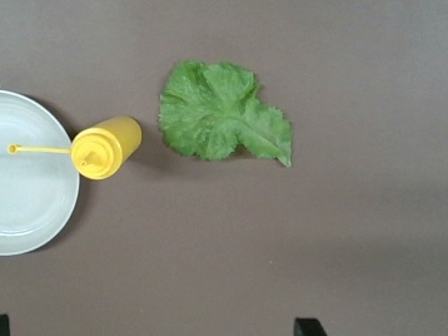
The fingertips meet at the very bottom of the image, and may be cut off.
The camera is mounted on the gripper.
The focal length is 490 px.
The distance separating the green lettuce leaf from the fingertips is 405 mm.
